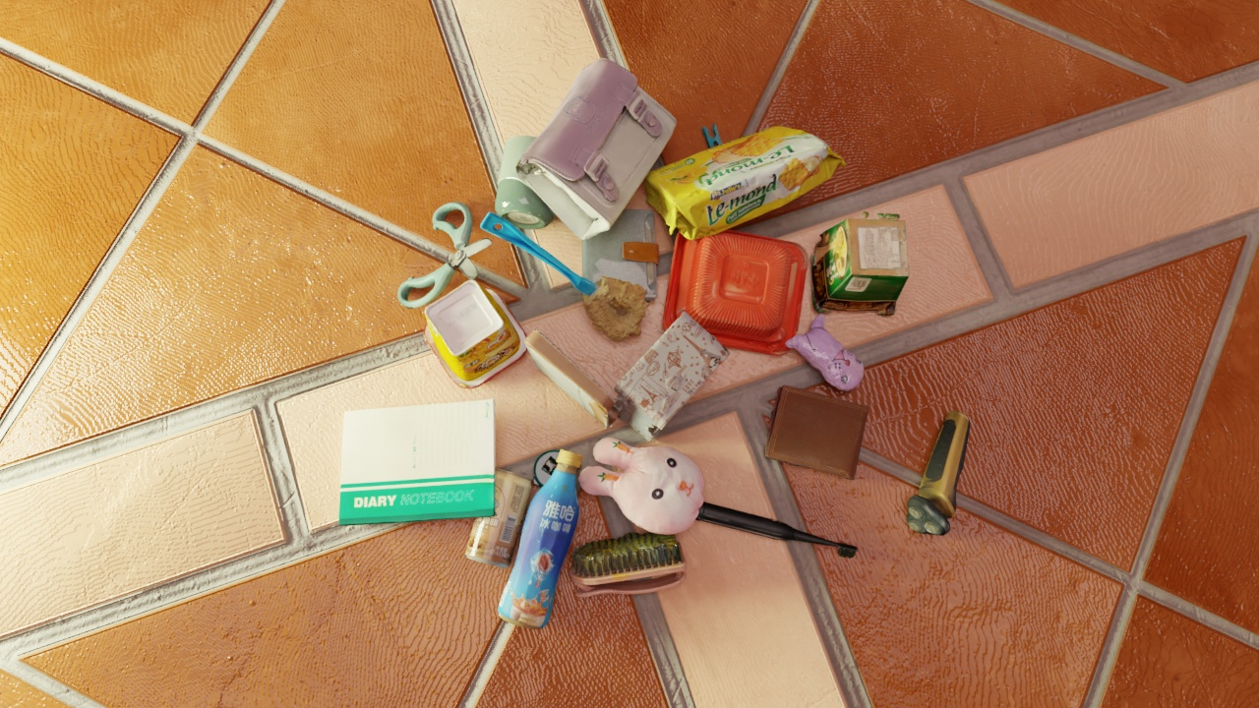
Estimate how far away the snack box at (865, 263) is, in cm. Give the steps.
Opposite edges: (863, 212), (863, 311)
Real span: about 13.2 cm
Span in pixels = 311 - 212 = 99 px
Focal length: about 900 px
Depth = focal length * real span / span in pixels = 900 * 13.2 / 99 = 120.0 cm
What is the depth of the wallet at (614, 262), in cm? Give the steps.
Opposite edges: (646, 209), (646, 300)
Real span: about 12.4 cm
Span in pixels = 300 - 209 = 91 px
Depth = focal length * real span / span in pixels = 900 * 12.4 / 91 = 122.6 cm
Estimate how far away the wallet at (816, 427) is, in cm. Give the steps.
Opposite edges: (772, 419), (861, 442)
Real span: about 12.1 cm
Span in pixels = sqrt((861 - 772)^2 + (442 - 419)^2) = 92 px
Depth = focal length * real span / span in pixels = 900 * 12.1 / 92 = 118.4 cm
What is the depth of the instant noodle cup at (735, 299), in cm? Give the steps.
Opposite edges: (669, 277), (801, 301)
Real span: about 18.0 cm
Span in pixels = sqrt((801 - 669)^2 + (301 - 277)^2) = 134 px
Depth = focal length * real span / span in pixels = 900 * 18.0 / 134 = 120.9 cm
